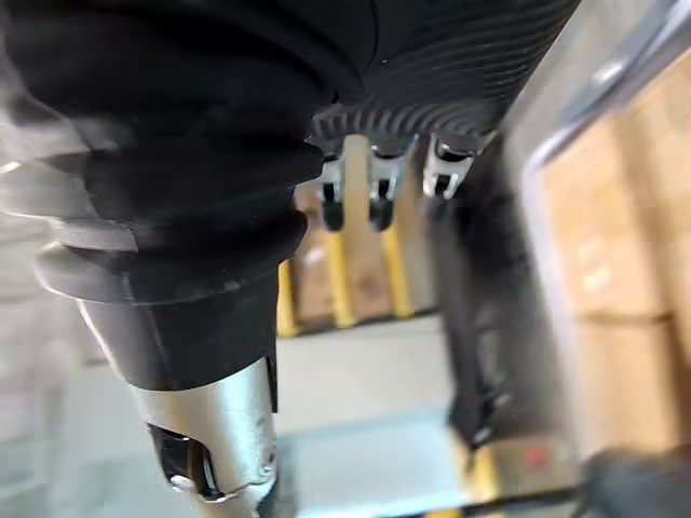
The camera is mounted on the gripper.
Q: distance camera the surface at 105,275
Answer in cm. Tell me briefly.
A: 6.2 centimetres.
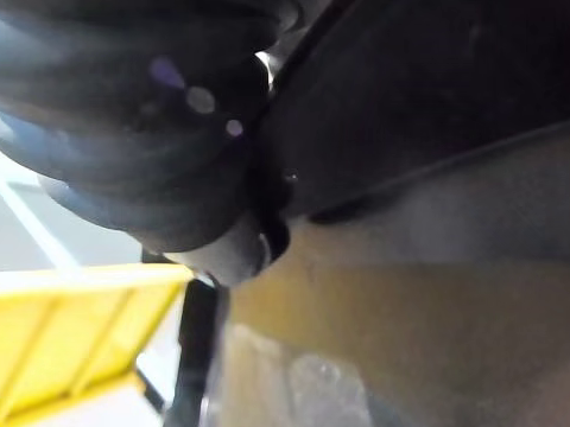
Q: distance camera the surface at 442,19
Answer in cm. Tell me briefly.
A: 6.4 centimetres.
